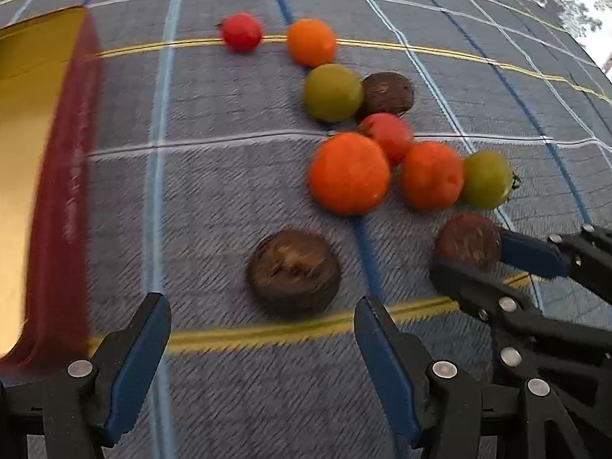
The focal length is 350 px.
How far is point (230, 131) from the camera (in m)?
0.20
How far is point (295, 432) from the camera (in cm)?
12.1
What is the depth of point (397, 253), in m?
0.17
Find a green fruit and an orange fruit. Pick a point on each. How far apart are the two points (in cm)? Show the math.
Green fruit: pixel (333, 91), depth ≈ 18.9 cm
Orange fruit: pixel (349, 176), depth ≈ 15.5 cm
Gap across the image ≈ 5.2 cm
Depth gap = 18.9 − 15.5 = 3.4 cm
Distance = √(gap across the image² + depth gap²) = √(5.2² + 3.4²) = 6.2 cm
